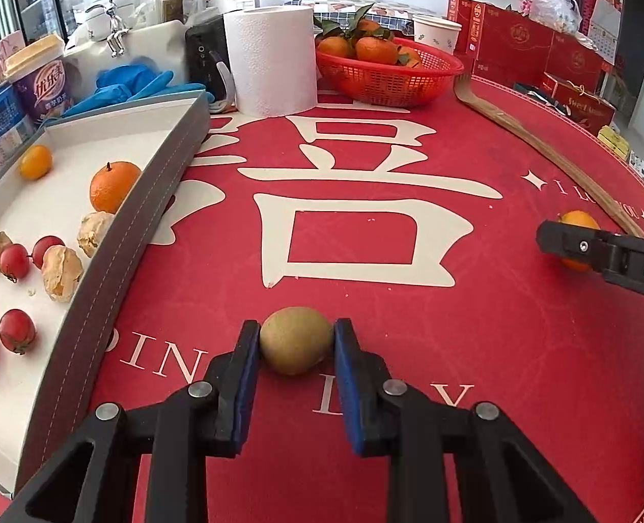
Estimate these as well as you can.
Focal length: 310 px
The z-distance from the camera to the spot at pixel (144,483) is 8 centimeters.
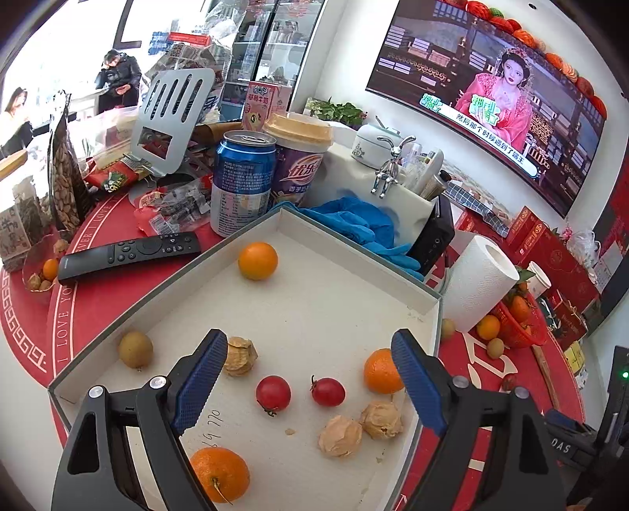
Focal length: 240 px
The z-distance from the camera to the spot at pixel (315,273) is 25 centimeters.
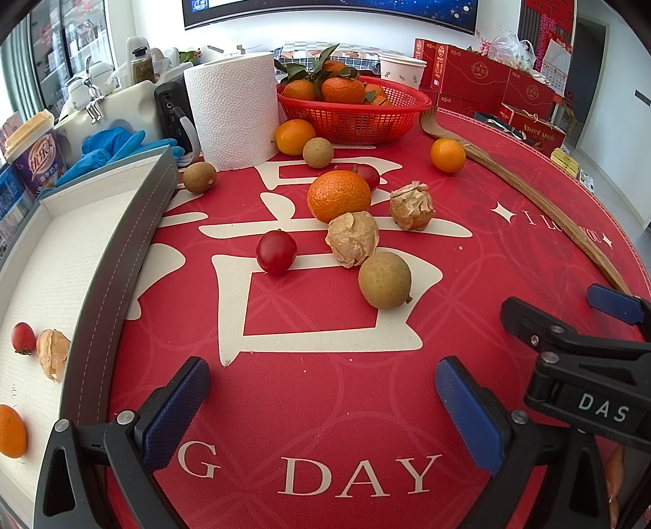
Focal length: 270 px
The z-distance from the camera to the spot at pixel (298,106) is 20 centimeters.
